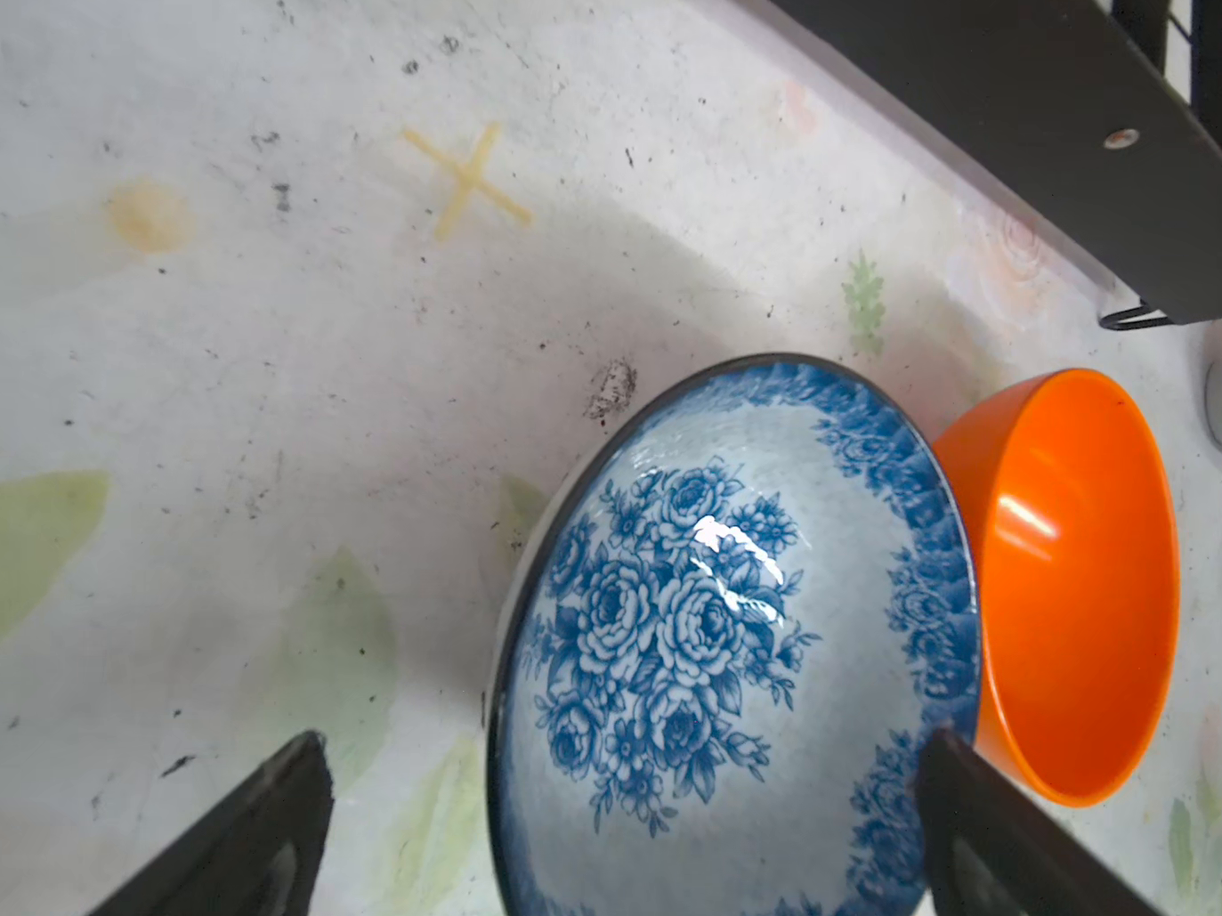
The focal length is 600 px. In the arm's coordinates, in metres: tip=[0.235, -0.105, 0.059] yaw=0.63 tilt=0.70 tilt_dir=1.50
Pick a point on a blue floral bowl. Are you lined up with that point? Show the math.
Blue floral bowl: pixel (717, 635)
Going straight down, the gripper lands at: (548, 693)
Gap right in the picture: about 0.050 m
Gap up in the picture: about 0.003 m
Picture right, in the arm's axes = (cos(yaw), sin(yaw)) = (cos(0.63), sin(0.63)) = (0.808, 0.589)
Picture up, in the arm's axes = (-sin(yaw), cos(yaw)) = (-0.589, 0.808)
Move = gap right * picture right + gap up * picture up = 0.050 * (0.808, 0.589) + 0.003 * (-0.589, 0.808) = (0.039, 0.032) m
Target = tip + move = (0.235, -0.105) + (0.039, 0.032) = (0.274, -0.073) m
Distance to move = sqrt(0.039^2 + 0.032^2) = 0.050 m
Lined up (within 0.02 m)? 0.050 >= 0.02, so no
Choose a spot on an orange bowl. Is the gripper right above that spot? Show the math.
Orange bowl: pixel (1088, 581)
Going straight down, the gripper lands at: (548, 693)
Gap right in the picture: about 0.192 m
Gap up in the picture: about 0.007 m
Picture right, in the arm's axes = (cos(yaw), sin(yaw)) = (cos(0.63), sin(0.63)) = (0.808, 0.589)
Picture up, in the arm's axes = (-sin(yaw), cos(yaw)) = (-0.589, 0.808)
Move = gap right * picture right + gap up * picture up = 0.192 * (0.808, 0.589) + 0.007 * (-0.589, 0.808) = (0.151, 0.119) m
Target = tip + move = (0.235, -0.105) + (0.151, 0.119) = (0.386, 0.014) m
Distance to move = sqrt(0.151^2 + 0.119^2) = 0.192 m
Lined up (within 0.02 m)? 0.192 >= 0.02, so no
